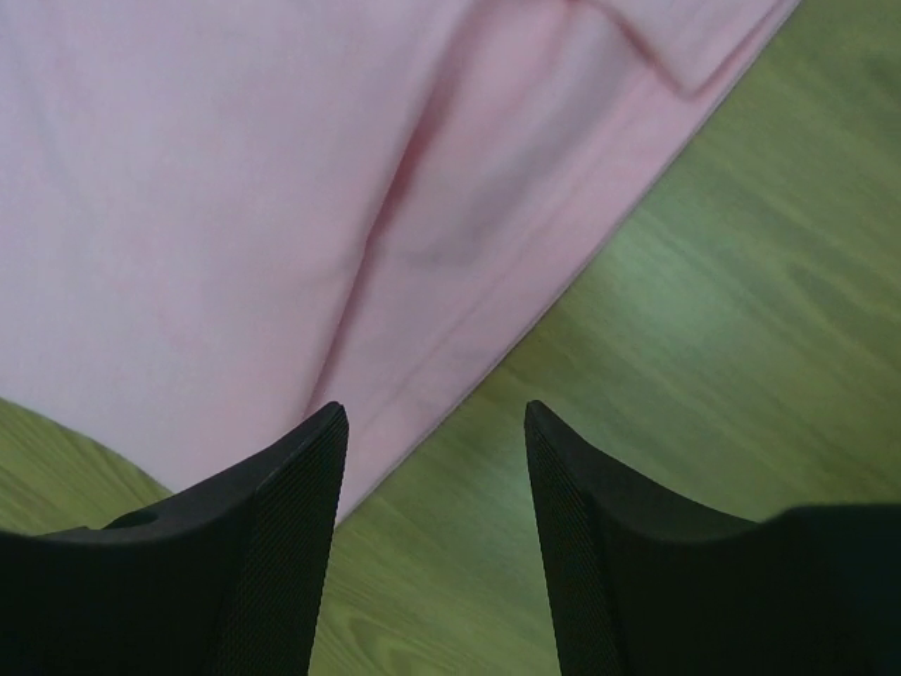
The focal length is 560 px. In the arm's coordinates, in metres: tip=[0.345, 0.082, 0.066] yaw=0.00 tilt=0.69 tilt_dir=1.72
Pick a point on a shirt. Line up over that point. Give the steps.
Shirt: pixel (211, 183)
Spot straight below the gripper: (455, 370)
Offset right in the image ≈ -0.084 m
Offset up in the image ≈ 0.065 m
Image right, in the arm's axes = (cos(yaw), sin(yaw)) = (cos(0.00), sin(0.00)) = (1.000, 0.000)
Image up, in the arm's axes = (-sin(yaw), cos(yaw)) = (0.000, 1.000)
Move = offset right × image right + offset up × image up = -0.084 × (1.000, 0.000) + 0.065 × (0.000, 1.000) = (-0.084, 0.065) m
New position = tip + move = (0.345, 0.082) + (-0.084, 0.065) = (0.261, 0.147) m
Length of the move = √((-0.084)² + 0.065²) = 0.106 m
Lined up to begin with (within 0.02 m)? 0.106 ≥ 0.02, so no
